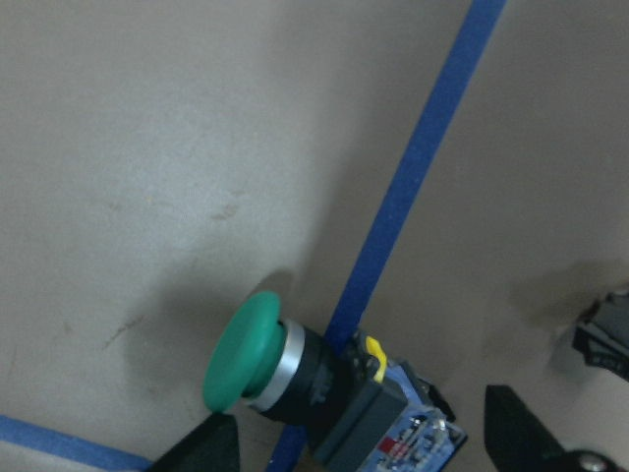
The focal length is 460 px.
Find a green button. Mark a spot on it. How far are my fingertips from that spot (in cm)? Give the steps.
Where the fingertips would meet: pixel (352, 401), depth ≈ 16.0 cm
Green button: pixel (248, 353), depth ≈ 12.7 cm
Ahead = object depth − fingertip depth = 12.7 − 16.0 = -3.3 cm
Right of the fingertips ≈ -3.2 cm
Down from the fingertips ≈ -2.5 cm
Distance = √(ahead² + right² + down²) = √((-3.3)² + (-3.2)² + (-2.5)²) = 5.2 cm
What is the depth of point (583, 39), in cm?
14.7
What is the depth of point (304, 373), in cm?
13.2
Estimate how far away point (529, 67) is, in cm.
14.7
